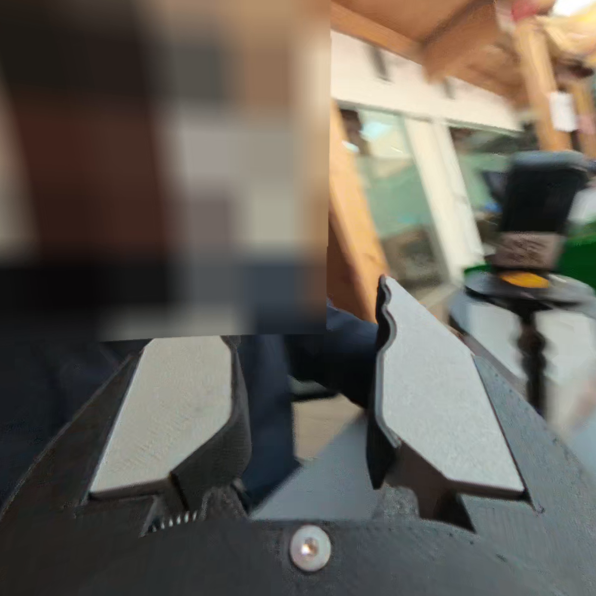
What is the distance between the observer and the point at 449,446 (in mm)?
67

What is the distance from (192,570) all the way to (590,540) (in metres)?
0.06

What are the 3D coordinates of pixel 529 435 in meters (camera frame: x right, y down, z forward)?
(0.048, 0.029, 0.069)

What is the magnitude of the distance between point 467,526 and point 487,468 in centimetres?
1.2

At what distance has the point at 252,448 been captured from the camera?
14.88 inches

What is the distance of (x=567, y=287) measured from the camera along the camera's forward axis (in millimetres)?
220

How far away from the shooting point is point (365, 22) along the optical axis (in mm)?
4120

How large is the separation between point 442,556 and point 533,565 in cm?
1.5

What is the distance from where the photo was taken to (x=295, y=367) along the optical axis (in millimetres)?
476

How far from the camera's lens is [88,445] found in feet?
0.22

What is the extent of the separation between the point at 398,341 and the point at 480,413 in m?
0.03

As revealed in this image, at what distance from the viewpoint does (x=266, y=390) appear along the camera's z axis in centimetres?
40.4

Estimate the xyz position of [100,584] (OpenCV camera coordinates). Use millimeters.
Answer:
(-26, 38, 45)

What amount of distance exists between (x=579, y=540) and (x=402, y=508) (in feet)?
0.09

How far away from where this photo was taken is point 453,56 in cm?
476.5

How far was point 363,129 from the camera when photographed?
168.34 inches

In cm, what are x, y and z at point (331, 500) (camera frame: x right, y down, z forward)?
(2.9, 16.8, 27.7)
